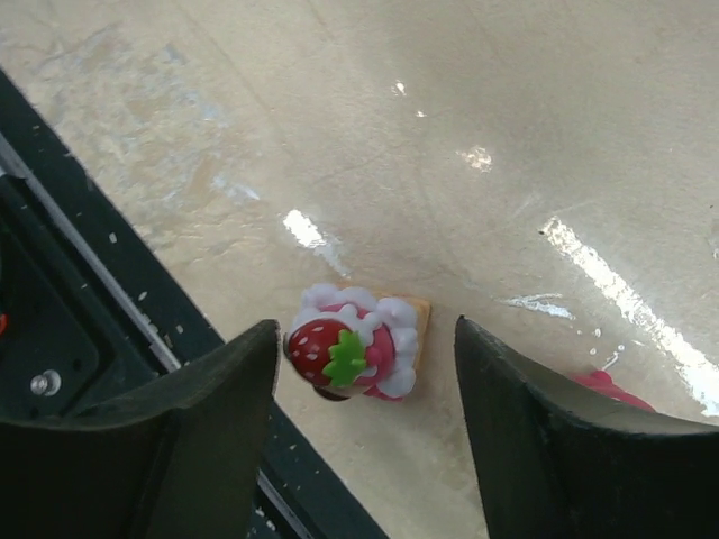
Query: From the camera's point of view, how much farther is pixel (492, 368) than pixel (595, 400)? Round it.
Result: 1 in more distance.
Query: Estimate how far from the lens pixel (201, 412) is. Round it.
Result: Estimated at 3 in.
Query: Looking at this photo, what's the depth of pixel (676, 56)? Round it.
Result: That's 7 in.
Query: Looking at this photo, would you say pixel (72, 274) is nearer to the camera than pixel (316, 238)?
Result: nope
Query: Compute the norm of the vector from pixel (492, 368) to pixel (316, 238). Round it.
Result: My estimate is 5 in.
